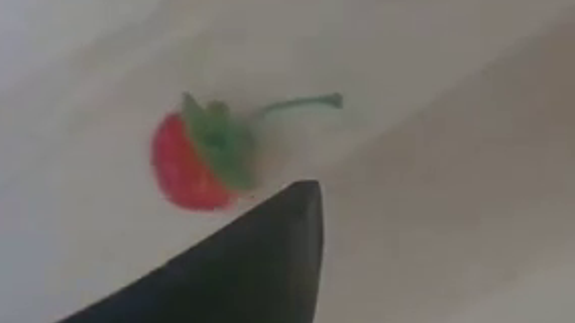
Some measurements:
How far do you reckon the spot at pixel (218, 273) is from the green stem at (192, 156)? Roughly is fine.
9 centimetres.
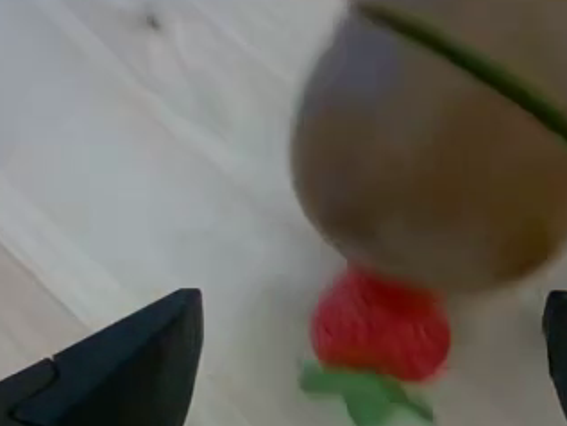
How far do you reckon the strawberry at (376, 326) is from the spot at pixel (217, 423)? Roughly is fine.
4 centimetres.
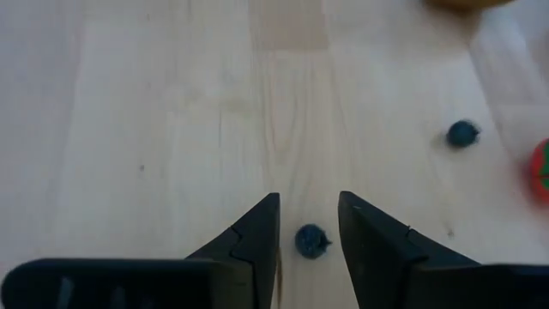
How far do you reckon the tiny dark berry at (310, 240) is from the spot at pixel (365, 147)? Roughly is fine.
6 centimetres.
